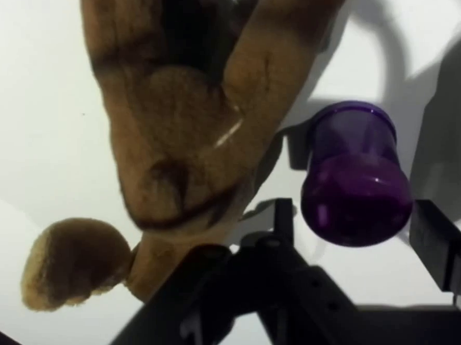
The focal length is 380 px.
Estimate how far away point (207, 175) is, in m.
0.117
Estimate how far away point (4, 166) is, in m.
0.240
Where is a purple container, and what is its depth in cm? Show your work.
Location: (355, 191)
Endpoints: (302, 185), (399, 164)
Span in the image = sqrt((399 - 302)**2 + (185 - 164)**2) = 99 px
Real span ~ 4.0 cm
Distance = focal length * real span / span in the image = 380 * 4.0 / 99 = 15.4 cm
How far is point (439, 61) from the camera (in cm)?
17.2
